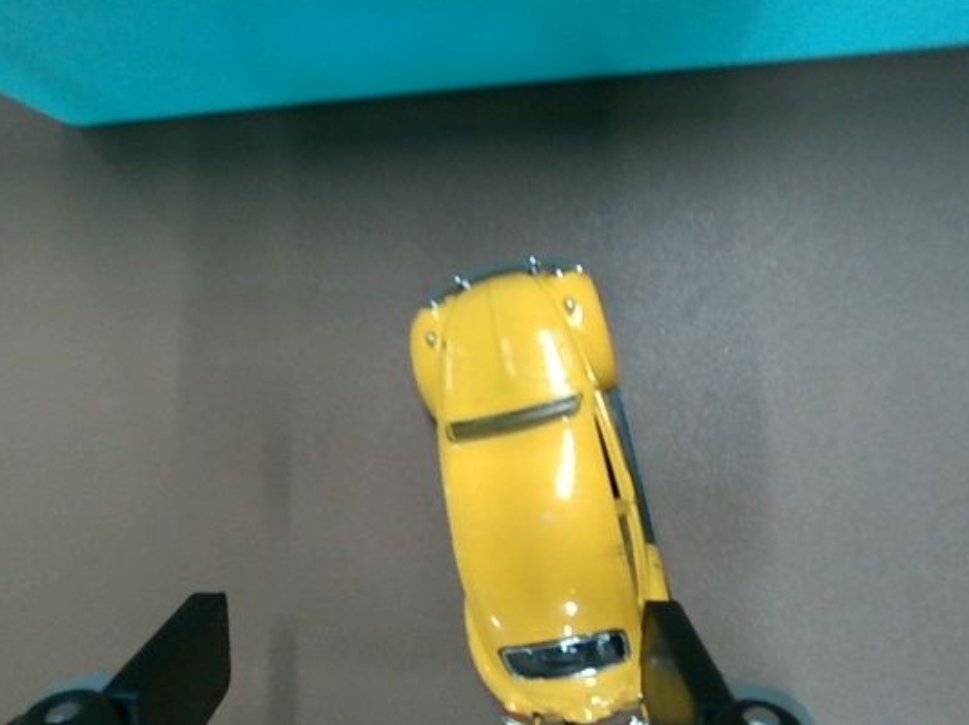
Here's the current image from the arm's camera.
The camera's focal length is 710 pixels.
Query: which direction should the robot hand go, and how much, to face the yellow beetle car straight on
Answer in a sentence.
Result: Shift it 2.7 cm to the right and 2.3 cm up.
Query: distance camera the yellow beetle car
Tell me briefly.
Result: Roughly 15.1 cm.
